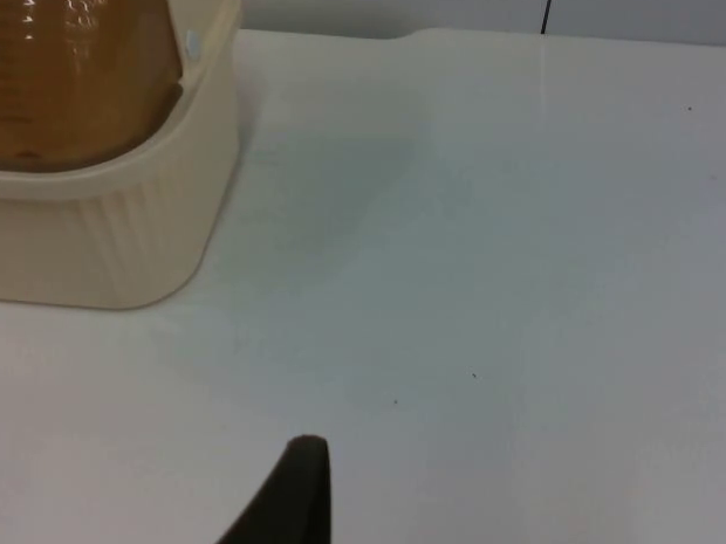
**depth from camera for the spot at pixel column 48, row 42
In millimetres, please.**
Around 379 millimetres.

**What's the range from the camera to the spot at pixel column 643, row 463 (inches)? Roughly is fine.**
17 inches from the camera.

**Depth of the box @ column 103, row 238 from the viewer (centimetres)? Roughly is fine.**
I'd estimate 44 centimetres.

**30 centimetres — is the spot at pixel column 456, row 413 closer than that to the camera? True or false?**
false

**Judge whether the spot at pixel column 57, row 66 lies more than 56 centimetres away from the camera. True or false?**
false

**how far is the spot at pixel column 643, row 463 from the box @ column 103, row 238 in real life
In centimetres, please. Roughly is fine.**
35 centimetres

